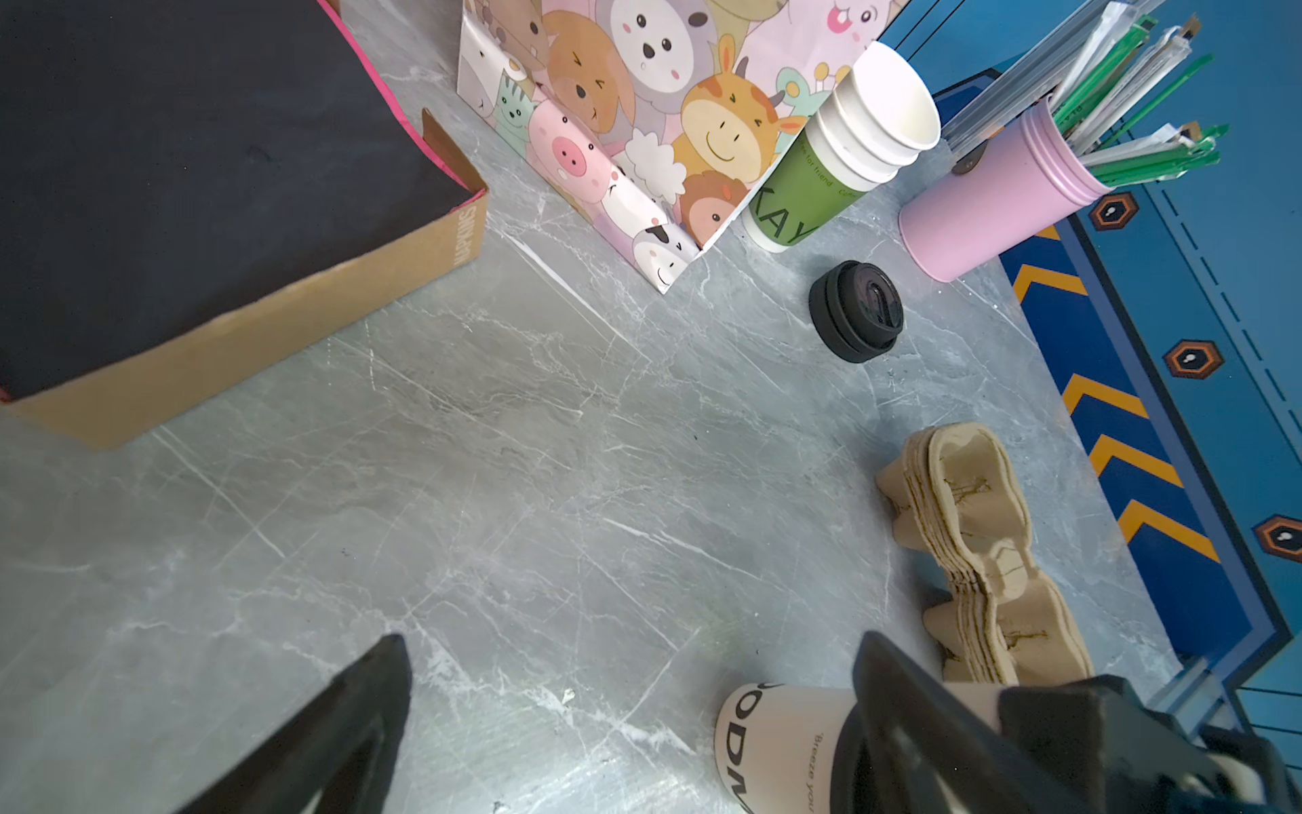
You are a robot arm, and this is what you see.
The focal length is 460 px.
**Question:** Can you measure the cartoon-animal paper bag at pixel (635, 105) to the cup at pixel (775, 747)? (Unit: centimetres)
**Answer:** ~33.3 centimetres

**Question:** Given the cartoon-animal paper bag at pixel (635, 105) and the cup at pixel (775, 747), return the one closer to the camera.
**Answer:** the cup

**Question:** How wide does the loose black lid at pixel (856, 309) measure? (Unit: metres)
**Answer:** ~0.089 metres

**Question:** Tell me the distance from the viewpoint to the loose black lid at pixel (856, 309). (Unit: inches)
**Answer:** ~15.9 inches

